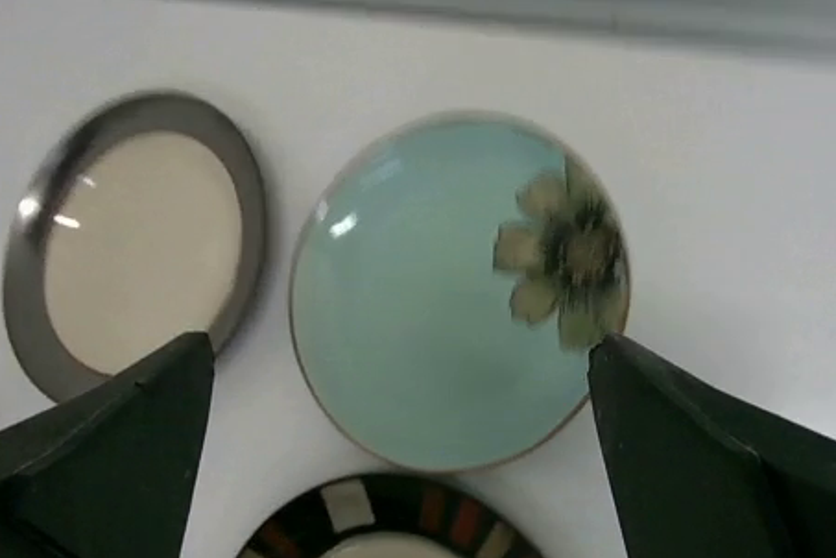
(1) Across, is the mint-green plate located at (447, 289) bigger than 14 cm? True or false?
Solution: true
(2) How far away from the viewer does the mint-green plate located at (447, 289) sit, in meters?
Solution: roughly 0.42 m
